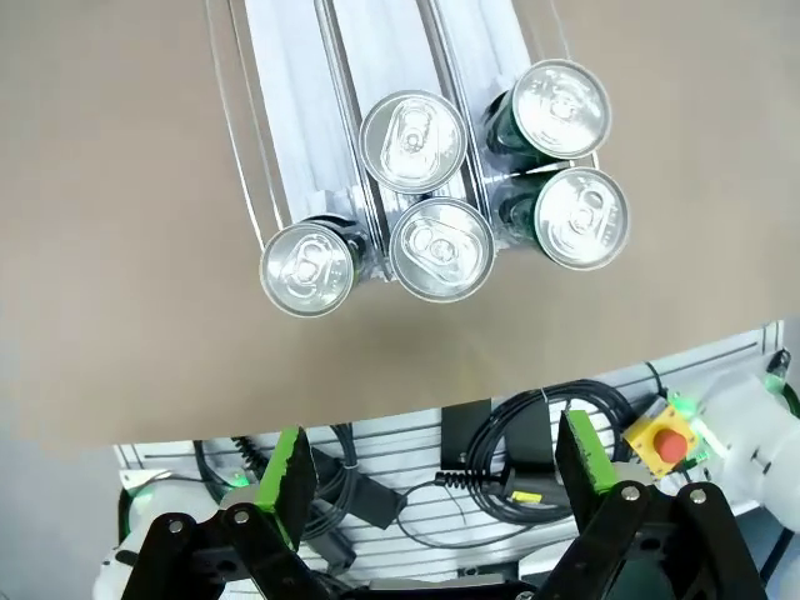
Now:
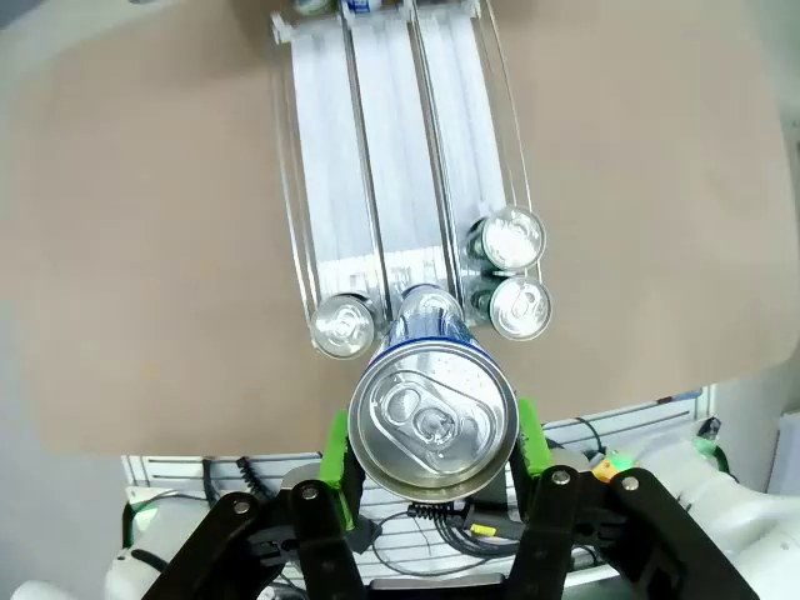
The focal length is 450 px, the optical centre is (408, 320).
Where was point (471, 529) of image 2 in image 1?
[512, 496]
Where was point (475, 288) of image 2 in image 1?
[505, 195]
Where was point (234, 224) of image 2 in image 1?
[175, 149]
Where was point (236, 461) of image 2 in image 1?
[230, 437]
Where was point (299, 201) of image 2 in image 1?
[253, 106]
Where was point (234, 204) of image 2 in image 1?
[173, 123]
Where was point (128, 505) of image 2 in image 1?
[123, 491]
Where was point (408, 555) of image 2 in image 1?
[438, 526]
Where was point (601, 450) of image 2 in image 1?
[662, 393]
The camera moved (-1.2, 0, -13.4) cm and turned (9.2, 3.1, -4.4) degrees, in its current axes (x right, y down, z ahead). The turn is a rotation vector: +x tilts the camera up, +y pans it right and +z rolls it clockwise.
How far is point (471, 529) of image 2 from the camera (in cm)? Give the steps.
In image 1: (512, 496)
Lens distortion: too large to triangulate
Depth by eye ≈ 63.7 cm
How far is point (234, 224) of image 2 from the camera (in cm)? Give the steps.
In image 1: (175, 149)
Lens distortion: too large to triangulate
Depth by eye ≈ 48.1 cm
